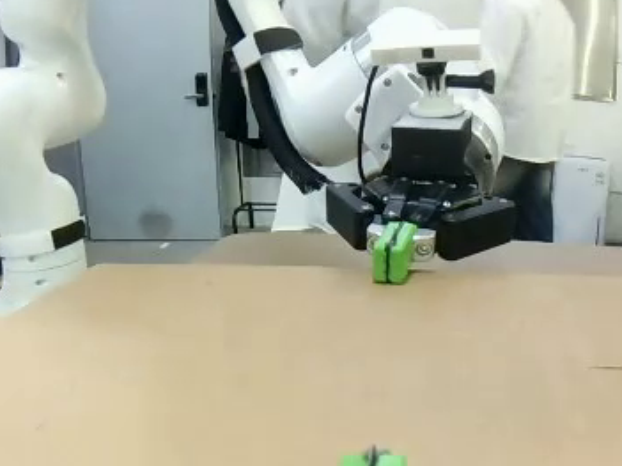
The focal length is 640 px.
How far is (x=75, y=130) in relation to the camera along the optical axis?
75.4cm

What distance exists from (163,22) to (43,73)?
3.344 metres

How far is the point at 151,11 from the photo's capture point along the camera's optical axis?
3764mm

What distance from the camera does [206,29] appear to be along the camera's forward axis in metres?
3.729

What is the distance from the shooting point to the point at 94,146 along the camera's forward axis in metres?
4.047

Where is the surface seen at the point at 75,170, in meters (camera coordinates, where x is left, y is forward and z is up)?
(1.650, 4.237, 0.465)

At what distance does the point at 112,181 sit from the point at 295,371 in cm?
409.2

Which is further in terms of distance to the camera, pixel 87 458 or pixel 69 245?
pixel 69 245

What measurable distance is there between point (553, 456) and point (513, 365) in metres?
0.065

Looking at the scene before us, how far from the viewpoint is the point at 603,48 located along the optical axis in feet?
11.864

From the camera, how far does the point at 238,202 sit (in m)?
4.228

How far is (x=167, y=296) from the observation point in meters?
0.334

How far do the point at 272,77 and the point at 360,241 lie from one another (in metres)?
0.272

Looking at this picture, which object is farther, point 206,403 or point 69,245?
point 69,245

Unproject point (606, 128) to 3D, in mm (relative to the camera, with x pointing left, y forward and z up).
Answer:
(-1878, 3728, 715)

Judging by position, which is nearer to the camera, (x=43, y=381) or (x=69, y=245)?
(x=43, y=381)

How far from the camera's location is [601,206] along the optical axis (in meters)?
3.533

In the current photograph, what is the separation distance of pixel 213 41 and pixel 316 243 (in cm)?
323.5

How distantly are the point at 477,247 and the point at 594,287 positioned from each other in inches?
3.15

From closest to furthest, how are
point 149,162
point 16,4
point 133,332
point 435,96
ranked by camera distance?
point 133,332 < point 435,96 < point 16,4 < point 149,162

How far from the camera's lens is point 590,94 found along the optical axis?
370.2 centimetres

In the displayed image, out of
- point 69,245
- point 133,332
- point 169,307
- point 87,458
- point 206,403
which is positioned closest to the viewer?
point 87,458

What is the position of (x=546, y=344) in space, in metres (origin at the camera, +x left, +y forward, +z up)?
(-0.102, 0.257, -0.047)
